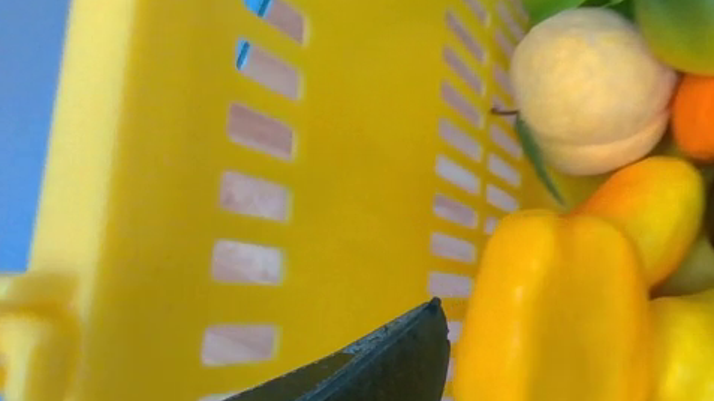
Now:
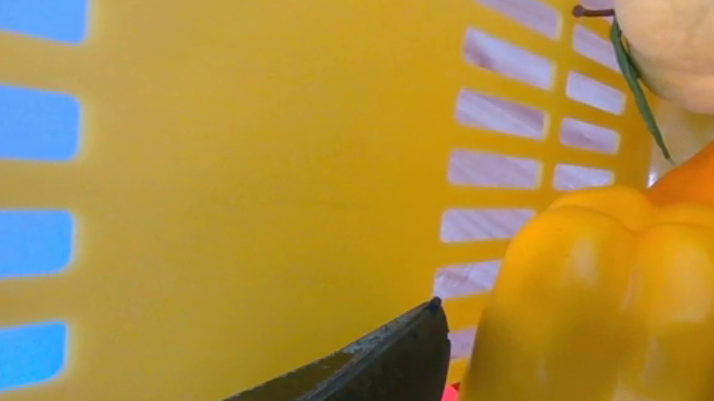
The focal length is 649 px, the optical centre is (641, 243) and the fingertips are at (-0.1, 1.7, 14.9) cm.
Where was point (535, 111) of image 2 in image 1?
[473, 177]
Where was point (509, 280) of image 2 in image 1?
[491, 271]
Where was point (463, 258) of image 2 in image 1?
[442, 273]
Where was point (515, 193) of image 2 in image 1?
[467, 234]
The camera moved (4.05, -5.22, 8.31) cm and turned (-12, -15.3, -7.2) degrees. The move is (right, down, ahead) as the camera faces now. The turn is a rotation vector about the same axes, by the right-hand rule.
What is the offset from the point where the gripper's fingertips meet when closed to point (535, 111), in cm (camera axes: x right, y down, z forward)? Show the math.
In image 1: (473, 177)
Lens distortion: small
With the camera's turn undone = (473, 177) rotated by (12, 15.3, 7.2) degrees = (665, 28)
Parallax in x = 665 - 535 = 130 px
Pixels from centre = 665 - 641 = 24 px
Depth = (focal length * move right - pixels from centre * move ahead) / parallax = (649 * 4.05 - 24 * 8.31) / 130 = (2628.45 - 199.44) / 130 = 2429.01 / 130 = 18.7 cm
Right of the camera = (x - centre x) * depth / focal length = (535 - 641) * 18.7 / 649 = -3.1 cm
Down from the camera = (y - centre y) * depth / focal length = (111 - 243) * 18.7 / 649 = -3.8 cm
Offset = (right, down, depth) - fingertips = (-3.1, -3.8, 18.7) - (-0.1, 1.7, 14.9) = (-3.0, -5.5, 3.8) cm
Would the fingertips close on that exact spot? no
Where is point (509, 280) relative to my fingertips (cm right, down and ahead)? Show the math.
In image 1: (491, 271)
Lens distortion: small
With the camera's turn undone = (491, 271) rotated by (12, 15.3, 7.2) degrees = (672, 127)
Parallax in x = 672 - 509 = 163 px
Pixels from centre = 672 - 641 = 31 px
Depth = (focal length * move right - pixels from centre * move ahead) / parallax = (649 * 4.05 - 31 * 8.31) / 163 = (2628.45 - 257.61) / 163 = 2370.84 / 163 = 14.5 cm
Right of the camera = (x - centre x) * depth / focal length = (509 - 641) * 14.5 / 649 = -2.9 cm
Down from the camera = (y - centre y) * depth / focal length = (280 - 243) * 14.5 / 649 = 0.8 cm
Offset = (right, down, depth) - fingertips = (-2.9, 0.8, 14.5) - (-0.1, 1.7, 14.9) = (-2.8, -0.9, -0.4) cm
Would the fingertips close on that exact spot? maybe
